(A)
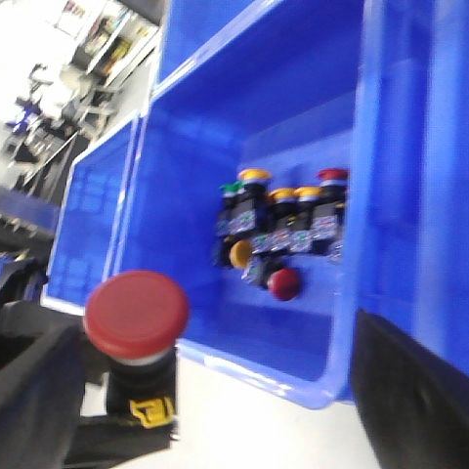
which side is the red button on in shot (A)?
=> left
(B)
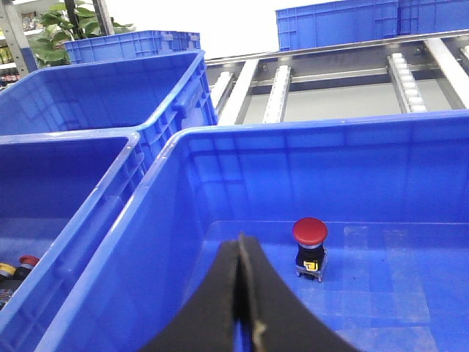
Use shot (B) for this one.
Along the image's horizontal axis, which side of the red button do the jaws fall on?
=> left
